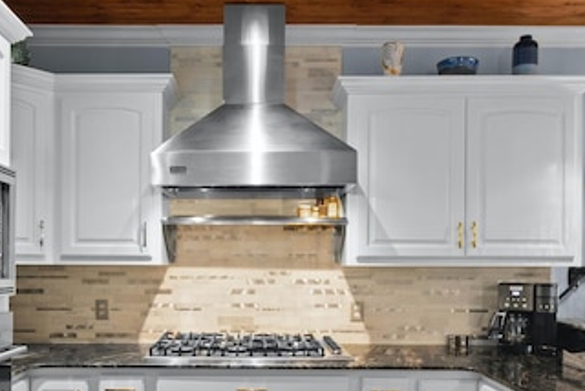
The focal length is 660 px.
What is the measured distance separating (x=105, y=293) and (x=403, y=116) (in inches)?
70.9

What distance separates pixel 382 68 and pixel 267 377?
1.77m

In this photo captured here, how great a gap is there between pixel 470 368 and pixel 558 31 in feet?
6.42

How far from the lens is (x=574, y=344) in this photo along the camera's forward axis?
318cm

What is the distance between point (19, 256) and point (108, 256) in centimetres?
42

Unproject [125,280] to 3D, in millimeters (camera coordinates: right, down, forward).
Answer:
(-905, 459, 3469)

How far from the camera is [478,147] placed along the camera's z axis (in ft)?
10.8

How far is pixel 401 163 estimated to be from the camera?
10.7 feet

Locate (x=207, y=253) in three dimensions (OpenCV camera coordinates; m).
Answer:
(-0.46, 0.31, 3.50)

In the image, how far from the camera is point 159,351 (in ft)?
9.65

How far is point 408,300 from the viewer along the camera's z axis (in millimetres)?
3552

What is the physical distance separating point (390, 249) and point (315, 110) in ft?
2.98

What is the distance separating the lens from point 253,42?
3.27 m

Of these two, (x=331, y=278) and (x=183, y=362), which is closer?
(x=183, y=362)

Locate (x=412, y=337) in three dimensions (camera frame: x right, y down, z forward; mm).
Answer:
(643, 767, 3531)

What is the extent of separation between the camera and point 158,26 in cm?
357

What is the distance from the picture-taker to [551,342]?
3220 mm

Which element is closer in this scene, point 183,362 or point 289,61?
point 183,362

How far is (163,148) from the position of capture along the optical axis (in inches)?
119

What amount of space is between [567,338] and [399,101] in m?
1.42
